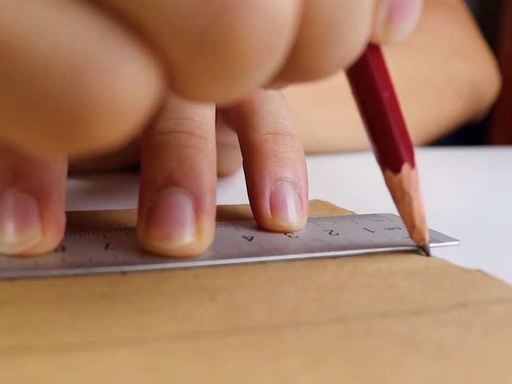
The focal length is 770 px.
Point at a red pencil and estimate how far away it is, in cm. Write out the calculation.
Pixel: (390, 139)
Edge pixels: (365, 50), (427, 255)
Size in the image = sqrt((427 - 365)^2 + (255 - 50)^2) = 214 px
Real size: about 4.4 cm
Depth = focal length * real size / size in the image = 770 * 4.4 / 214 = 15.8 cm
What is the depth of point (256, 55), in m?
0.105
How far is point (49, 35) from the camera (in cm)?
9.9
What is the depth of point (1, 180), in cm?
15.5
